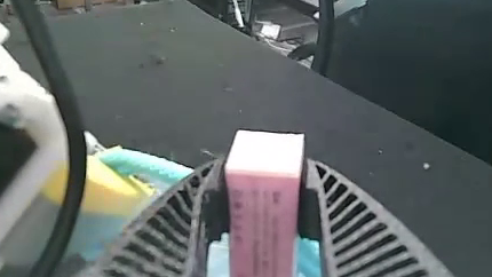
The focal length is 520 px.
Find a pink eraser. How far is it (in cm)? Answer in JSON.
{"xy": [263, 167], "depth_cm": 12.2}
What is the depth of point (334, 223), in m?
0.104
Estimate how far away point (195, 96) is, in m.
0.486
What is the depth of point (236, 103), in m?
0.483
